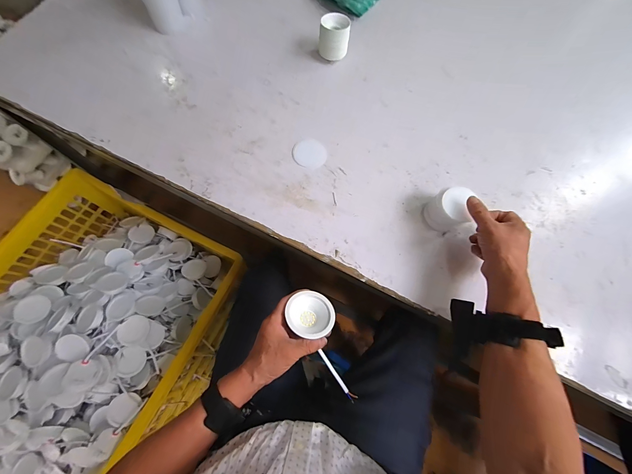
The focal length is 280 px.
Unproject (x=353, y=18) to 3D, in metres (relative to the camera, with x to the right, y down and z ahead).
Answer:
(0.084, -0.495, 0.634)

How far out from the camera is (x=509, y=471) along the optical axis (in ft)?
0.89

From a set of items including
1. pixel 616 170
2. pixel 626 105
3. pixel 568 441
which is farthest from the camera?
pixel 626 105

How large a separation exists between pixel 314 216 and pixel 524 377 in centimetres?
34.3

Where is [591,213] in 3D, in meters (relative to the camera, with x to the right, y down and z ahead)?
(0.489, -0.042, 0.497)

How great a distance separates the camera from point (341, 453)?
0.33 m

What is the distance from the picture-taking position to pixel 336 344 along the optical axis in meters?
1.16

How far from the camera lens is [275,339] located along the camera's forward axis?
381 millimetres

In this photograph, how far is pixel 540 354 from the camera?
0.31m

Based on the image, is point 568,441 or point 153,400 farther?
point 153,400

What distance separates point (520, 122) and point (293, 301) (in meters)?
0.57

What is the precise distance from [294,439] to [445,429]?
3.278ft

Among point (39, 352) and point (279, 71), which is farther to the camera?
point (39, 352)

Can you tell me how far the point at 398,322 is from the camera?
1.933 ft

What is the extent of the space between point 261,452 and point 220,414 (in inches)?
2.74

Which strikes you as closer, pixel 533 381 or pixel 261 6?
pixel 533 381

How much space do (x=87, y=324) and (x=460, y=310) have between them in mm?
838

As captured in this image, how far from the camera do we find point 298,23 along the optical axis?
0.63 meters

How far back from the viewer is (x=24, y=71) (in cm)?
59.4

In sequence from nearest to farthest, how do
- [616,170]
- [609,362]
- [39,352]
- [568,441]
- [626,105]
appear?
[568,441] < [609,362] < [616,170] < [626,105] < [39,352]

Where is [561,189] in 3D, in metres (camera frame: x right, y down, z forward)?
(0.451, -0.088, 0.514)

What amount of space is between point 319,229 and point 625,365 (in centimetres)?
50.2

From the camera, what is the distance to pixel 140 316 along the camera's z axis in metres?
0.72
